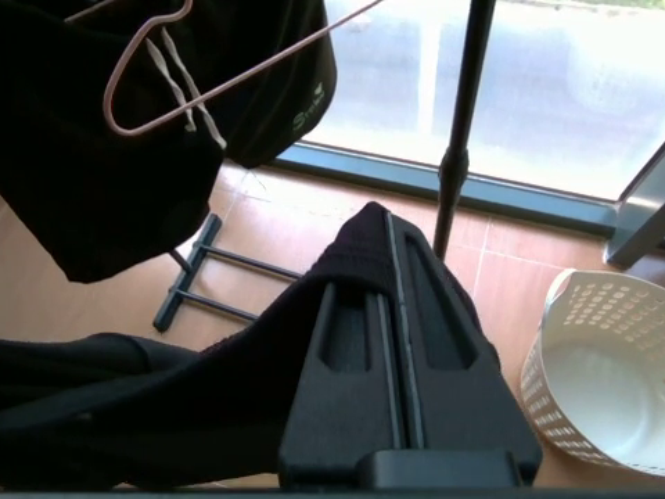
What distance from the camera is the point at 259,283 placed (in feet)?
4.501

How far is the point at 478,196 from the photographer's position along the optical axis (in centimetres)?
138.5

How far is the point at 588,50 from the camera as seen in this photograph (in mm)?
954

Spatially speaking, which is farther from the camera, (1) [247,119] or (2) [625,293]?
(2) [625,293]

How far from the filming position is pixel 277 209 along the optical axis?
57.41 inches

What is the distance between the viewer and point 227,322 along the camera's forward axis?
1341mm

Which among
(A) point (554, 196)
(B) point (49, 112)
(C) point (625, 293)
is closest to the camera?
(B) point (49, 112)

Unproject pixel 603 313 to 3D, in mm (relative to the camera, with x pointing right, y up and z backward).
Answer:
(679, -162, -1093)

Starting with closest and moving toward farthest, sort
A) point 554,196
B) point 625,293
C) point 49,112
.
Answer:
point 49,112, point 625,293, point 554,196

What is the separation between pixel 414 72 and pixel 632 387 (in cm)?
99.2

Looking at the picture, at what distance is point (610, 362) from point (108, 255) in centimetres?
121.2

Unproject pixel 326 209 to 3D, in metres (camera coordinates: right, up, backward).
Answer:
(-0.017, 0.124, -1.434)

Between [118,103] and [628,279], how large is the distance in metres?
1.000

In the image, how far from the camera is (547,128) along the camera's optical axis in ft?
3.942

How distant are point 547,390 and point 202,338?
0.930 metres

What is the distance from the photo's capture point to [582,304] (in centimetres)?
108.6

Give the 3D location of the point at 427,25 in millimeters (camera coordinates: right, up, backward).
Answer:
(218, 511, -1015)

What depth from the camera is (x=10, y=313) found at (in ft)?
4.832

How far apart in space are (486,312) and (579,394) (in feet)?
1.024

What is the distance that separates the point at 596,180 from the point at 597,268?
261 millimetres

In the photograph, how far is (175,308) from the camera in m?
1.385

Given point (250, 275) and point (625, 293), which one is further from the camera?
point (250, 275)
